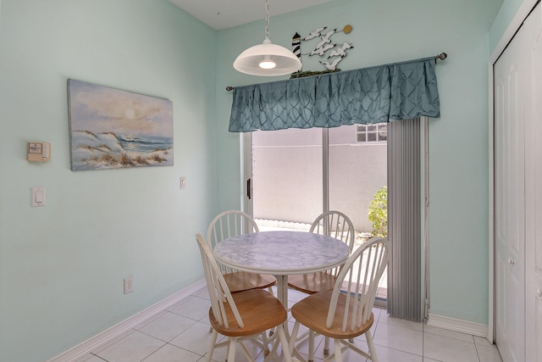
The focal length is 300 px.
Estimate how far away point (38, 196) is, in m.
1.830
